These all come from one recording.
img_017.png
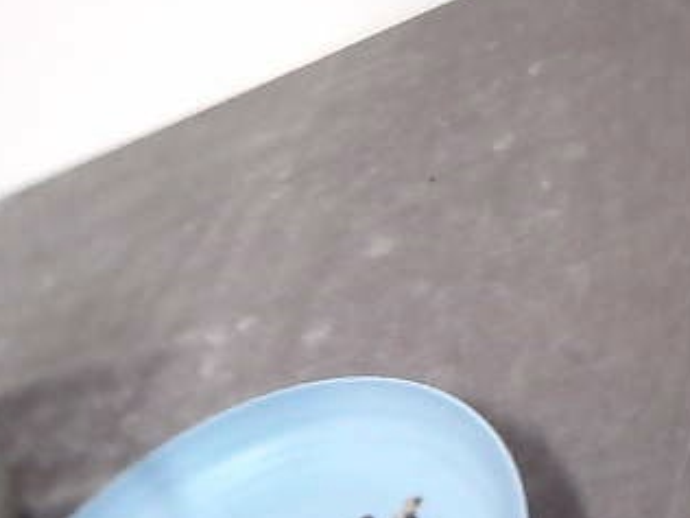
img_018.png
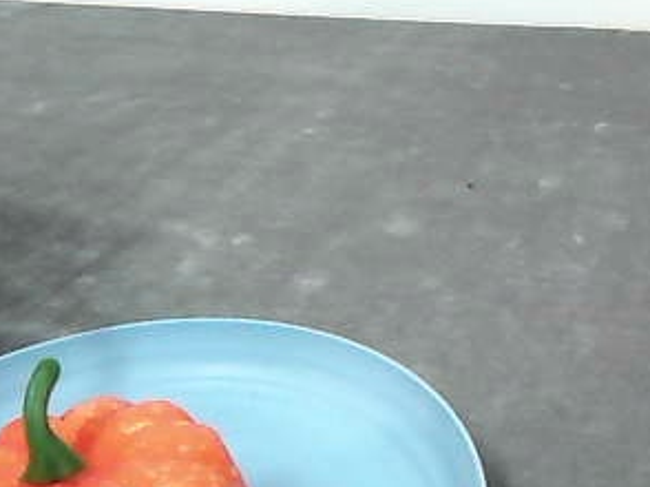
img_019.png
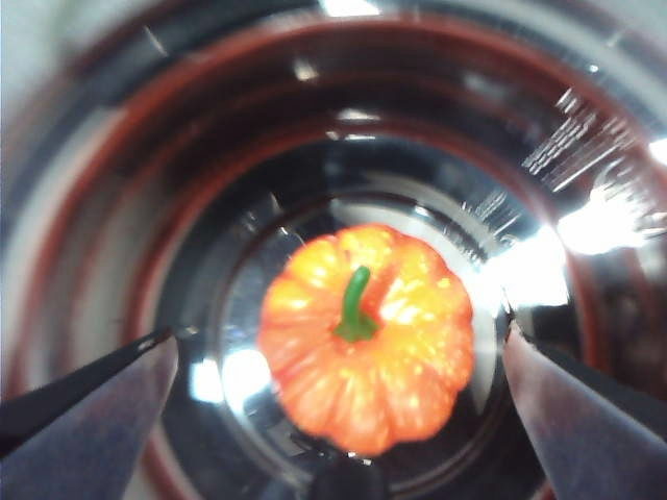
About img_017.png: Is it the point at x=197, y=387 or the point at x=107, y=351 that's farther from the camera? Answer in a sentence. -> Between the point at x=197, y=387 and the point at x=107, y=351, the one lying at greater depth is the point at x=107, y=351.
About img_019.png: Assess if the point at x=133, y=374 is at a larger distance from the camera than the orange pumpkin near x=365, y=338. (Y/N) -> N
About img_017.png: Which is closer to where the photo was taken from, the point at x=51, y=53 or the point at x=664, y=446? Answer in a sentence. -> Of the point at x=51, y=53 and the point at x=664, y=446, the lower depth value goes to the point at x=664, y=446.
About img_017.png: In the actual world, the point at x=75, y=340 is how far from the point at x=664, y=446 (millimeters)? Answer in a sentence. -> The straight-line distance between the point at x=75, y=340 and the point at x=664, y=446 is 375 millimetres.
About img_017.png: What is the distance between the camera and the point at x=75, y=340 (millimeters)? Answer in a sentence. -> From the lens, the point at x=75, y=340 is about 567 millimetres away.
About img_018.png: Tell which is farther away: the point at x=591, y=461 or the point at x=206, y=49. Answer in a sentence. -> As for the point at x=591, y=461 and the point at x=206, y=49, the farther away is the point at x=206, y=49.
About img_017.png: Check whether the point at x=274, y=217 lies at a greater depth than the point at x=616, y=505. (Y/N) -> Y
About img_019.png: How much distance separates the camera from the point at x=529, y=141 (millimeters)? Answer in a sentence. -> Relative to the camera, the point at x=529, y=141 sits at a depth of 177 millimetres.
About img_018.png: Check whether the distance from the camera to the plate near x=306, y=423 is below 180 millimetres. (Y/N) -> N
